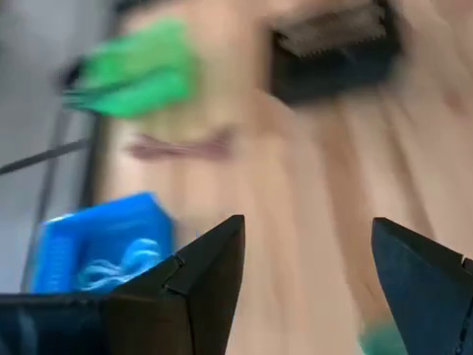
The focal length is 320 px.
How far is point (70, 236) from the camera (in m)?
0.392
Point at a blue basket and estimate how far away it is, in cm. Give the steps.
Location: (89, 236)
Opposite edges: (36, 264), (171, 222)
Size in pixels = √((171 − 36)² + (264 − 222)²) = 141 px
Physical size ≈ 16.3 cm
Depth = focal length × physical size ÷ size in pixels = 320 × 16.3 ÷ 141 = 37.0 cm
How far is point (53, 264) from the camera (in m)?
0.370
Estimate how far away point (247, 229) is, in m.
0.364
